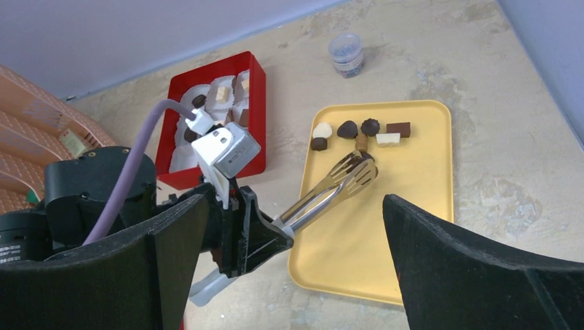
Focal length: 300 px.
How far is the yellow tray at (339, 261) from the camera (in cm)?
46.8
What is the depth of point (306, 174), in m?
0.499
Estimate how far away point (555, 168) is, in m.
0.382
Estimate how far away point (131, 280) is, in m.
0.081
